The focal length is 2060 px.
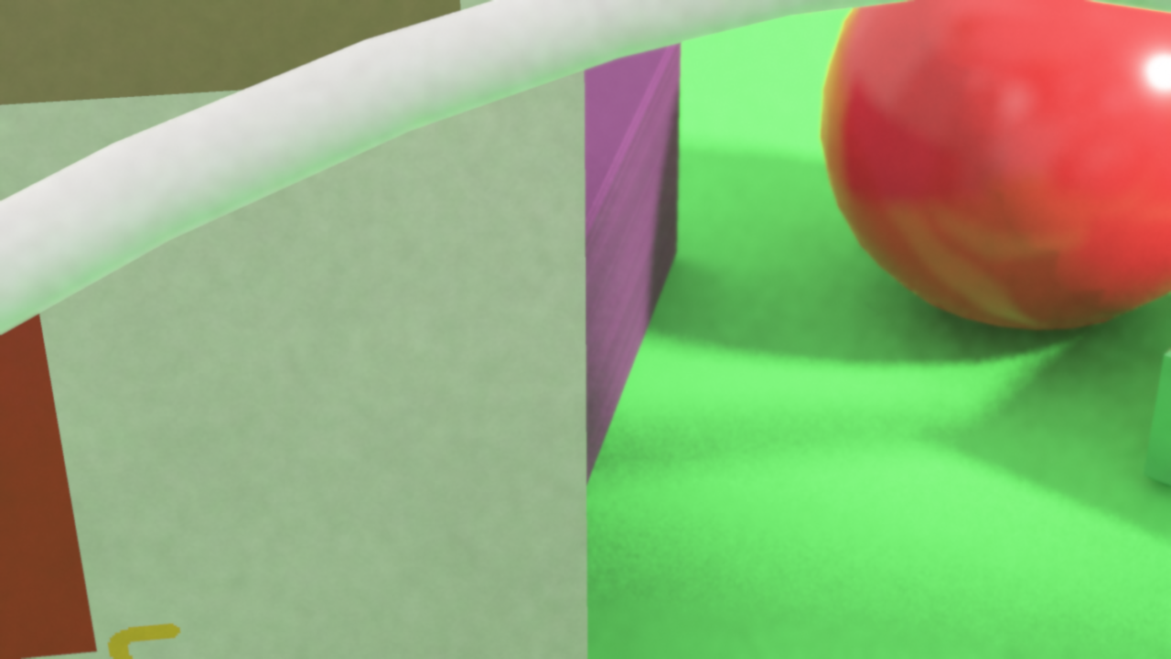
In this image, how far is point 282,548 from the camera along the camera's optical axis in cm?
25.9

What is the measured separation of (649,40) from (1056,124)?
18.1cm

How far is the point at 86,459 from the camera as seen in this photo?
24.8 centimetres

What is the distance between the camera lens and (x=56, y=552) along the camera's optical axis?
0.836ft

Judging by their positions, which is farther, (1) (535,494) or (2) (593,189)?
(2) (593,189)

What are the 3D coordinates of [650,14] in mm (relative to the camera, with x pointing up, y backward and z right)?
(28, -180, 6)

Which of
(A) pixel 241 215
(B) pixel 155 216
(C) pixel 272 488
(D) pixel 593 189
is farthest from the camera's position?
(D) pixel 593 189

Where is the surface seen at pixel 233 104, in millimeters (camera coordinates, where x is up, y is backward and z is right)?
(17, -154, -26)

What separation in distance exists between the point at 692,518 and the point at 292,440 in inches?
4.29

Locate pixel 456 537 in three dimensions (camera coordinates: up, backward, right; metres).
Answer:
(-0.027, -0.262, -0.017)

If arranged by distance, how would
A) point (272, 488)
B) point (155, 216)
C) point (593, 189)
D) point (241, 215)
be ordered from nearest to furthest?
point (155, 216) < point (241, 215) < point (272, 488) < point (593, 189)

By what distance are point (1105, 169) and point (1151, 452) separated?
4.8cm

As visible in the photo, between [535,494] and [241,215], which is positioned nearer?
[241,215]

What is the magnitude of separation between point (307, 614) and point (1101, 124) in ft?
0.536

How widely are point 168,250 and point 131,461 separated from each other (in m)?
0.030

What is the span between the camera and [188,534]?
0.841 feet

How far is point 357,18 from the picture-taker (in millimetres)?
223

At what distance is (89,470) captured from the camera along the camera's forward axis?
249mm

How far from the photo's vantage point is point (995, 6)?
0.353 meters

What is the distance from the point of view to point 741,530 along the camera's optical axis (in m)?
0.341

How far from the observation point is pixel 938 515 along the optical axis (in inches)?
13.55

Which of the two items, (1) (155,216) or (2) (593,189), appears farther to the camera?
(2) (593,189)

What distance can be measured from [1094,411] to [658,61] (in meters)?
0.101
